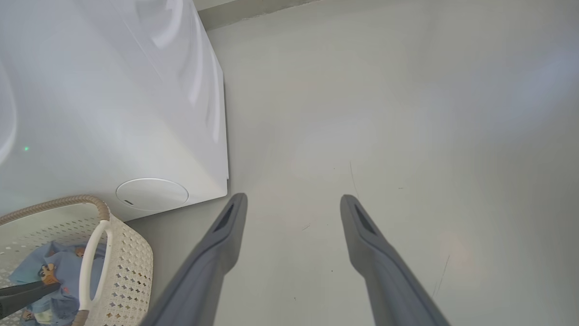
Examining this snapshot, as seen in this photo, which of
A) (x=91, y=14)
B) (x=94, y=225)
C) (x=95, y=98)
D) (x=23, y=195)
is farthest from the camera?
(x=94, y=225)

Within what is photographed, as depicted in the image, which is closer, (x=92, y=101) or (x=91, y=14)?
(x=91, y=14)

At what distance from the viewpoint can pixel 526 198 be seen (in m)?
0.357

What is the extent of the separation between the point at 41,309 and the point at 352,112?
64.0 centimetres

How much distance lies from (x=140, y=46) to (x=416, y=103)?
0.502 meters

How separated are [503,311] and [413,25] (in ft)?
2.154

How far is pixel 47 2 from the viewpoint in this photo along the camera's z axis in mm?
160

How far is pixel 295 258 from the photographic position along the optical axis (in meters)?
0.370

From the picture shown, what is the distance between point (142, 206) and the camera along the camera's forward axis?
41.2cm

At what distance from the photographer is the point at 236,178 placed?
477 mm

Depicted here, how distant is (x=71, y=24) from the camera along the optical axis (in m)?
0.175

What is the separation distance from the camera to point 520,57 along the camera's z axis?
51.3 cm

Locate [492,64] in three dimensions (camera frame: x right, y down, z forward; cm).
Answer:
(45.6, -22.1, 52.0)

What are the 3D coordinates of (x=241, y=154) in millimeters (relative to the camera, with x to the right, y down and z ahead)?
(-104, -19, 512)

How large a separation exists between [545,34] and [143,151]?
89.4 centimetres

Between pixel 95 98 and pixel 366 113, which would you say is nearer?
pixel 95 98

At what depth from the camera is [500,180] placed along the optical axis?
1.251 feet

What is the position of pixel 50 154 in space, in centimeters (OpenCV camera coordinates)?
(-29.3, -1.0, 27.6)

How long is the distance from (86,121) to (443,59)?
0.691 meters

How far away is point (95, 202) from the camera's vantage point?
328 millimetres

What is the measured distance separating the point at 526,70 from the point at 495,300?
1.603ft

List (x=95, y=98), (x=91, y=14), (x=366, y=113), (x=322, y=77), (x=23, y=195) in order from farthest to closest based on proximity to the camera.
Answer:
(x=322, y=77)
(x=366, y=113)
(x=23, y=195)
(x=95, y=98)
(x=91, y=14)

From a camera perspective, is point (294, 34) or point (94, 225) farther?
point (294, 34)
